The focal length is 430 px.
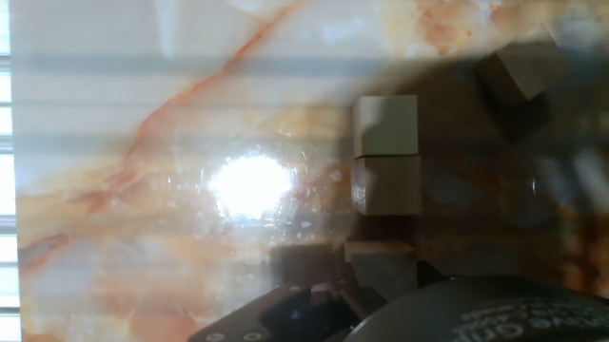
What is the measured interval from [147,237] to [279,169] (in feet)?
0.275

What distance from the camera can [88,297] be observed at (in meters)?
0.243

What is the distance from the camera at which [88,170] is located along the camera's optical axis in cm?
24.4

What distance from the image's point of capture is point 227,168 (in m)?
0.246

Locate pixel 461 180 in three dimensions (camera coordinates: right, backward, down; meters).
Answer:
(0.087, -0.250, 0.005)

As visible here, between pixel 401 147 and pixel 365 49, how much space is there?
0.067 meters

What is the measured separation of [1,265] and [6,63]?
11.4cm

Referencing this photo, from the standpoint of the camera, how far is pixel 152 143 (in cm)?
24.5

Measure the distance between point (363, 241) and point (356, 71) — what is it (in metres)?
0.097

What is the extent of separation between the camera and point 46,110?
0.243 metres

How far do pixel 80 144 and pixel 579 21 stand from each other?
29.7cm

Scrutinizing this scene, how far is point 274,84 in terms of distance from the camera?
0.811 ft

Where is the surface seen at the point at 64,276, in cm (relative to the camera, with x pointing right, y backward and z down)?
(-13.8, -24.3, 5.8)

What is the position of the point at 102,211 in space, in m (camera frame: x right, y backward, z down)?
(-0.117, -0.243, 0.022)

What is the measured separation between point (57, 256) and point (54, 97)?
89 mm

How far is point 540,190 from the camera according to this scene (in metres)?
0.251

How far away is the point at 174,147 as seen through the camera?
0.245 m

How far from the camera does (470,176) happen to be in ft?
0.819
